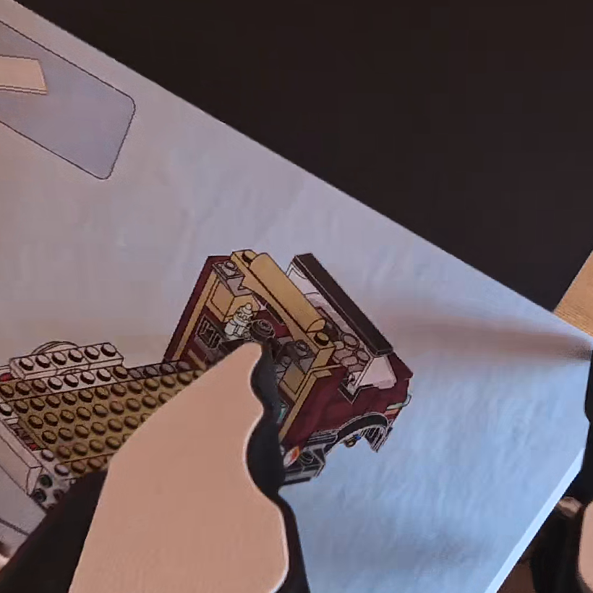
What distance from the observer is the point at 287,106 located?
143 millimetres

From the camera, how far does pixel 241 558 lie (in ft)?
0.244

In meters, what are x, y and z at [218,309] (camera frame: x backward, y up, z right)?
(-0.151, -0.005, -0.017)

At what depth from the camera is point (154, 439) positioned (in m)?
0.101

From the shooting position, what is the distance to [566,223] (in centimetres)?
12.6

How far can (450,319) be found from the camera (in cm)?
13.6

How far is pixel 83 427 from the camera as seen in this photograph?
6.46 inches

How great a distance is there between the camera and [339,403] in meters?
0.146

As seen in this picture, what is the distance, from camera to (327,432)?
14.8cm

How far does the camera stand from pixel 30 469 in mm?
170

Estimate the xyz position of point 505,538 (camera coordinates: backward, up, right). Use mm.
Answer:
(-137, -64, 54)
